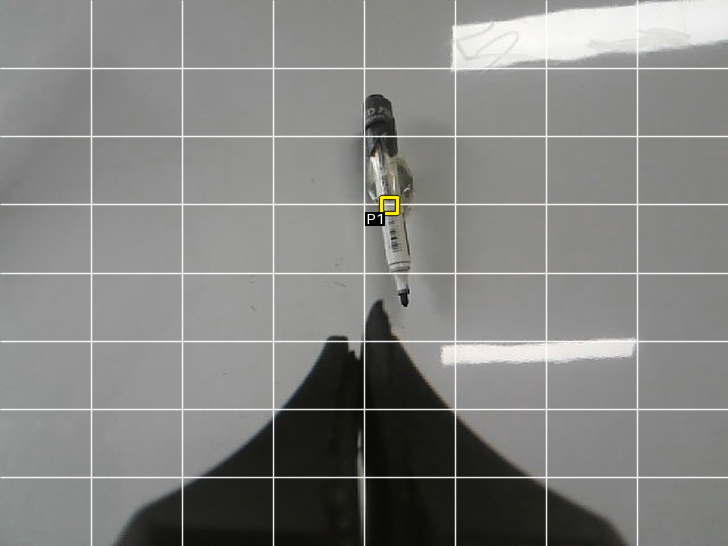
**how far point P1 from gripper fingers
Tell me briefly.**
The distance separating point P1 from the fingertips is 23.8 centimeters.

